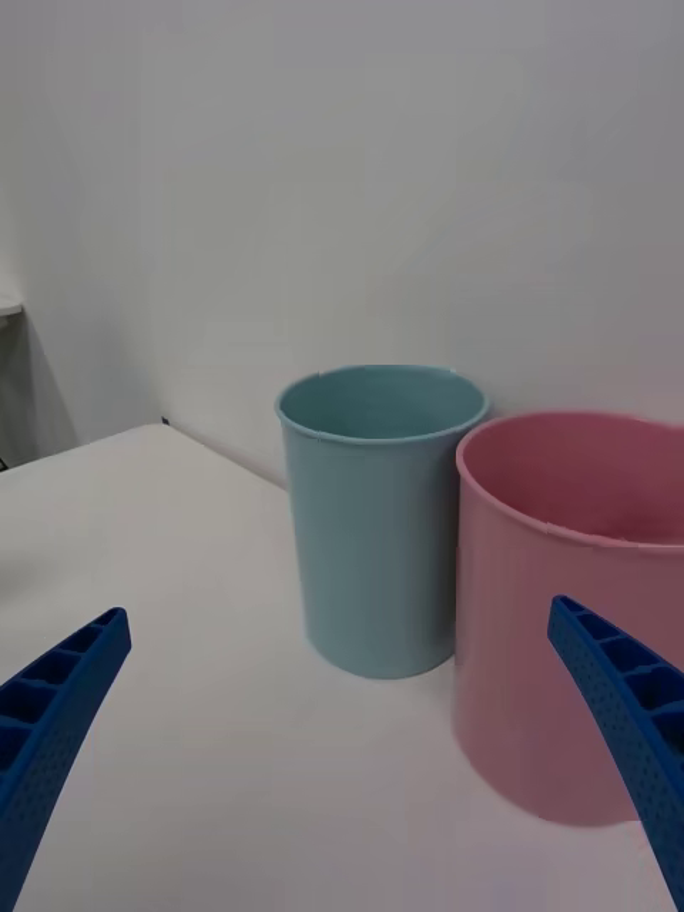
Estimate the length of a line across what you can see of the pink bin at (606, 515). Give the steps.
Real size: about 26.5 cm
Opposite edges: (568, 822), (570, 413)
Size in the image = sqrt((570 - 568)^2 + (822 - 413)^2) = 409 px
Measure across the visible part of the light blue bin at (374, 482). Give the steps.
Real size: about 26.4 cm
Opposite edges: (382, 366), (382, 677)
Size in the image = 677 - 366 = 311 px
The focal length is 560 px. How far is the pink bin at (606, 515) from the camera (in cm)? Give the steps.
Depth = focal length * real size / size in the image = 560 * 26.5 / 409 = 36.3 cm
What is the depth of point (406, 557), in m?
0.404
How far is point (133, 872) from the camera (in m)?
0.337
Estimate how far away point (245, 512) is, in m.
0.705
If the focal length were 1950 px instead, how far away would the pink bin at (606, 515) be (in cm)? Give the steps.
Depth = focal length * real size / size in the image = 1950 * 26.5 / 409 = 126.3 cm
